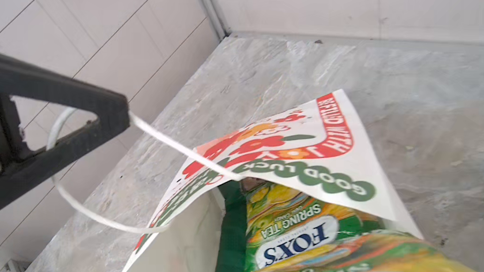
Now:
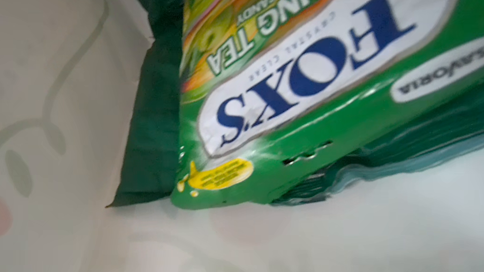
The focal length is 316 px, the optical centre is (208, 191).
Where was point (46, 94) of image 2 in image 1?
[194, 236]
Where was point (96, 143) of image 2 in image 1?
[206, 259]
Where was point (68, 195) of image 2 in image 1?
out of view
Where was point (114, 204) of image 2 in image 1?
out of view
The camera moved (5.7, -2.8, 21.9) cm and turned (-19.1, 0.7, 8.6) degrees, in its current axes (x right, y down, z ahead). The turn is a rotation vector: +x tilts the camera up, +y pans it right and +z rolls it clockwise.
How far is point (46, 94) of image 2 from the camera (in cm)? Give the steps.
In image 1: (194, 236)
Lens distortion: small, but non-square pixels can throw off triangulation
Depth ≈ 15.3 cm
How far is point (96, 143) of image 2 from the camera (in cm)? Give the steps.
In image 1: (206, 259)
Lens distortion: small
Corrected for the turn = (206, 259) rotated by (19.1, -0.7, -8.6) degrees = (204, 153)
Parallax in x = 204 − 96 = 108 px
Pixels from centre = 204 − 208 = -4 px
Depth = (focal length × move right − pixels from centre × move ahead) / parallax = (316 × 5.7 − (-4) × 21.9) / 108 = (1801.2 − (-87.6)) / 108 = 1888.8 / 108 = 17.5 cm
